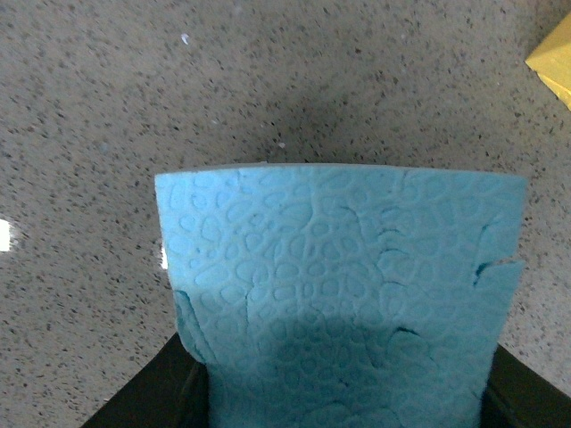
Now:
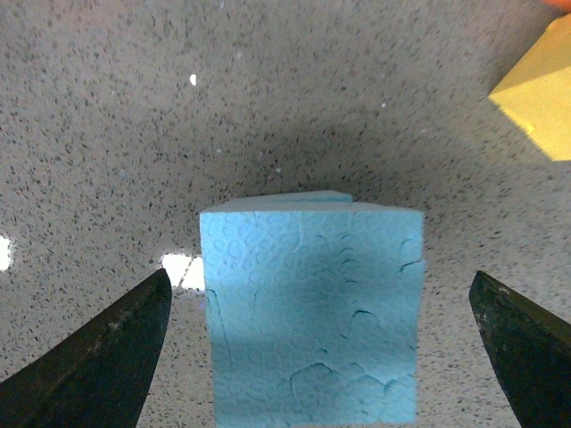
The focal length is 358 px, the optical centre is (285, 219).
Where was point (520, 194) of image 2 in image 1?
[556, 176]
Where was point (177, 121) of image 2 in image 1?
[166, 87]
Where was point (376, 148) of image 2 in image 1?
[393, 121]
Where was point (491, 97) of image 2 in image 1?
[528, 63]
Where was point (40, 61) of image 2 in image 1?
[5, 14]
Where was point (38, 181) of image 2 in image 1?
[9, 155]
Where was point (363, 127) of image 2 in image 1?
[380, 97]
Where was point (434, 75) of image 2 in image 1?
[463, 36]
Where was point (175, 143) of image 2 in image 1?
[164, 112]
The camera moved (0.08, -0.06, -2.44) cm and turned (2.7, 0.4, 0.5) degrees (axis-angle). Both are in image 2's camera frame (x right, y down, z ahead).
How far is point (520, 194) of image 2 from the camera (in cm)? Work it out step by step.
Same point in image 1: (556, 176)
Lens distortion: small
Without the rotation = (556, 176) rotated by (-2.7, -0.4, -0.5) degrees = (551, 191)
Disparity in x = 551 - 520 = 31 px
Pixels from centre = 551 - 285 = 266 px
Depth = (focal length * move right - pixels from centre * move ahead) / disparity = (358 * 0.08 - 266 * (-2.44)) / 31 = (28.64 - (-649.04)) / 31 = 677.68 / 31 = 21.9 cm
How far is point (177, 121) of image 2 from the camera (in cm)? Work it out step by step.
Same point in image 1: (166, 87)
Lens distortion: small
Without the rotation = (166, 87) rotated by (-2.7, -0.4, -0.5) degrees = (164, 107)
Disparity in y = 107 - 121 = -14 px
Pixels from centre = 107 - 219 = -112 px
Depth = (focal length * move down - pixels from centre * move ahead) / disparity = (358 * (-0.06) - (-112) * (-2.44)) / (-14) = (-21.48 - 273.28) / (-14) = -294.76 / (-14) = 21.1 cm
